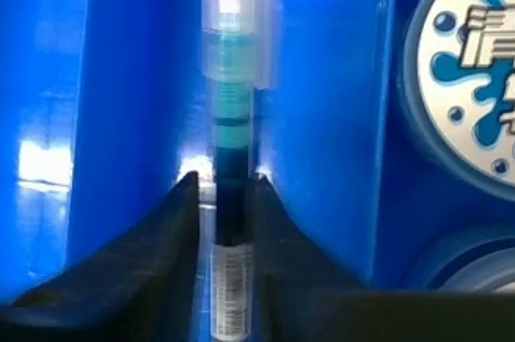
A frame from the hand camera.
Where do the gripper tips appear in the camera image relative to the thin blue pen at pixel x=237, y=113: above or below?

below

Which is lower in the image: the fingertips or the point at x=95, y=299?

the point at x=95, y=299

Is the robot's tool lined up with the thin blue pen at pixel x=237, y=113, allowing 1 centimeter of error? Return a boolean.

false

